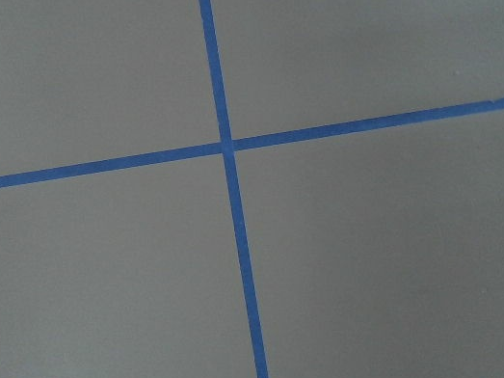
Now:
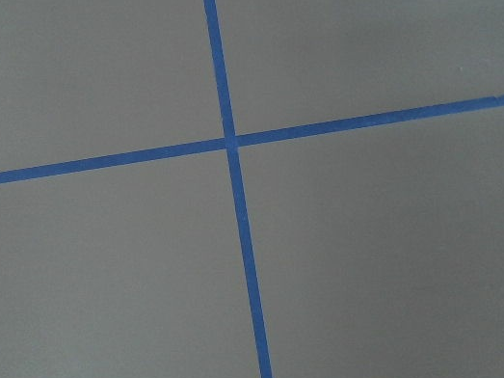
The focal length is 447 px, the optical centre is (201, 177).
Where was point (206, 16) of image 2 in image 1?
[202, 21]
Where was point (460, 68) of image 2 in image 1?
[456, 72]
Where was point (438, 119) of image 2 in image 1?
[435, 123]
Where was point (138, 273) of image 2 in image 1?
[134, 277]
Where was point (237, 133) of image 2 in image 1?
[233, 137]
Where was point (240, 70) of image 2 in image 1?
[236, 75]
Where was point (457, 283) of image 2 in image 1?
[454, 288]
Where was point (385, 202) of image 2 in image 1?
[382, 207]
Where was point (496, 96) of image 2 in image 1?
[493, 100]
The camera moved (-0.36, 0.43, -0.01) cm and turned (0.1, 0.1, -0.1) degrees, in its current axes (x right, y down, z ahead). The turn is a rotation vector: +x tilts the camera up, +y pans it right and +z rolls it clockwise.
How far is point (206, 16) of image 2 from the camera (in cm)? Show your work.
In image 1: (202, 21)
Lens distortion: small
With the camera's turn undone = (202, 21) rotated by (-0.1, -0.1, 0.1) degrees = (201, 22)
Shift in y = 22 − 16 = 6 px, too small to triangulate
Depth by eye ≈ 38.8 cm
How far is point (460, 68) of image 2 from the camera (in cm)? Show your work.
In image 1: (456, 72)
Lens distortion: small
With the camera's turn undone = (456, 72) rotated by (-0.1, -0.1, 0.1) degrees = (455, 73)
Shift in x = 455 − 460 = -5 px, too small to triangulate
Depth by eye ≈ 38.6 cm
